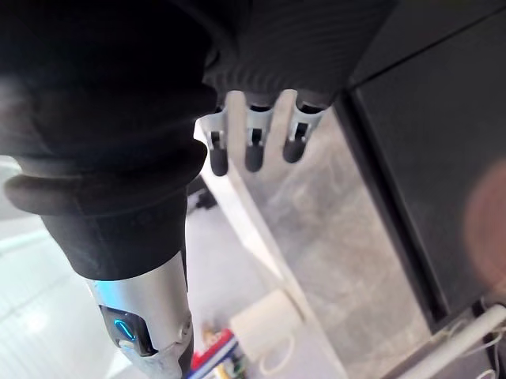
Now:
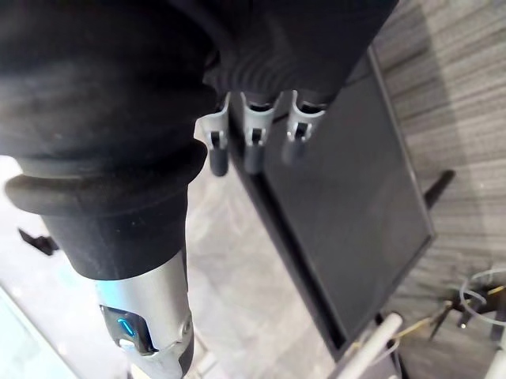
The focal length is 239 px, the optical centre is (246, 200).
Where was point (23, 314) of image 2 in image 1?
hidden
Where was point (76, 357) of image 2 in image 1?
hidden
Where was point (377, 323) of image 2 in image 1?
[475, 313]
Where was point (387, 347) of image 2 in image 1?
[485, 341]
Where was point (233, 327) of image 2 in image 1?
[327, 280]
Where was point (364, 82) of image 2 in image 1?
[497, 19]
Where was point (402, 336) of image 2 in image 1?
[504, 331]
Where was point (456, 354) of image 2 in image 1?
out of view
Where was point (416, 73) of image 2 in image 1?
out of view
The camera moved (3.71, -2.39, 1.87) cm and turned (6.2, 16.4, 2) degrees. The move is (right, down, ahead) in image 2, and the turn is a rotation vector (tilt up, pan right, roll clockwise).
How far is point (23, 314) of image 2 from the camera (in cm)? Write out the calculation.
In image 1: hidden, so can't triangulate
Estimated depth ≈ 56.5 cm
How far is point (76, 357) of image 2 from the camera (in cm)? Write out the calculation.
In image 1: hidden, so can't triangulate
Estimated depth ≈ 61.0 cm
